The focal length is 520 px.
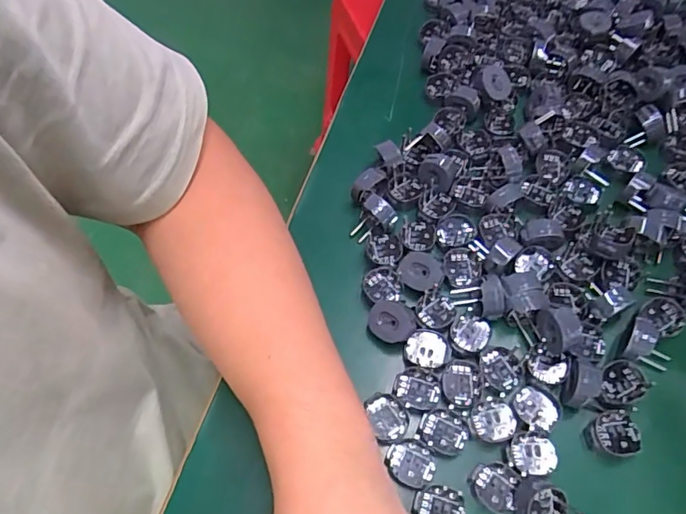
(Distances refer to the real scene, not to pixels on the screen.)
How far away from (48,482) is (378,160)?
30.0 cm

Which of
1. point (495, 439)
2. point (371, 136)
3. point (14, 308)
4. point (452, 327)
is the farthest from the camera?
point (371, 136)

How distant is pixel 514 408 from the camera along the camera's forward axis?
1.018 feet

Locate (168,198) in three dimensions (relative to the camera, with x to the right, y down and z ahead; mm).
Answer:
(-106, -36, 313)

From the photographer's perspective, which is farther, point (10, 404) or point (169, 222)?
point (169, 222)

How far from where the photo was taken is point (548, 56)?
426 mm

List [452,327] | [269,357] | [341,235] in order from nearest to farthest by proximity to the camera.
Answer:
[269,357] < [452,327] < [341,235]

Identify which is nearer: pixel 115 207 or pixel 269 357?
pixel 269 357

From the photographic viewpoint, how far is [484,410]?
0.310m

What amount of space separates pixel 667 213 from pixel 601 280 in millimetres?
69

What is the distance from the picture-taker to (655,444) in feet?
0.998

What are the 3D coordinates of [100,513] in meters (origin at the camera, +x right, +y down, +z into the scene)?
(-0.144, 0.152, 0.305)

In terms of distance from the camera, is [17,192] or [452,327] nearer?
[17,192]

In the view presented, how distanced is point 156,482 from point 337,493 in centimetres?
16.5

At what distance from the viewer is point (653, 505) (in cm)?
29.3

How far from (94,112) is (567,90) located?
35.5 centimetres

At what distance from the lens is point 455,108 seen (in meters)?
0.417

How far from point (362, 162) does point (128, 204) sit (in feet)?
0.600

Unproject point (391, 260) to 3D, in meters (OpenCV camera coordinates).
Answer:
(0.034, 0.003, 0.358)

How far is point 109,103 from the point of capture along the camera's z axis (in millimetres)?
264

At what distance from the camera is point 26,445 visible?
0.826ft

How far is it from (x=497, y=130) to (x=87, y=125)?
29.8cm

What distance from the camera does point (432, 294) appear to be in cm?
34.6
